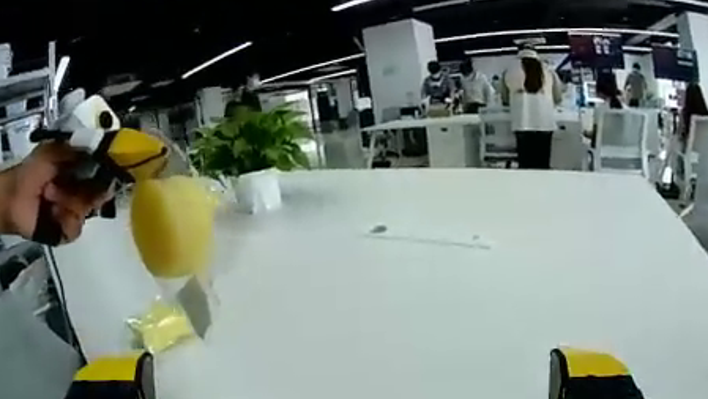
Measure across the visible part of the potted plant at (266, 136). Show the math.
Real span: about 27.7 cm
Edge pixels: (229, 179), (291, 109)
Span in the image = sqrt((291 - 229)^2 + (179 - 109)^2) = 94 px
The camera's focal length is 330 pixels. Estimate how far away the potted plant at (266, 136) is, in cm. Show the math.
Depth = focal length * real span / span in the image = 330 * 27.7 / 94 = 97.2 cm
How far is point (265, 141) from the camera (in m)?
0.908
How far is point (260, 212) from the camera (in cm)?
98.8
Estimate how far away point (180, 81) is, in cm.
555.4
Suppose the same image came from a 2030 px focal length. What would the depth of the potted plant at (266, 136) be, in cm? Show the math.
Depth = focal length * real span / span in the image = 2030 * 27.7 / 94 = 598.2 cm
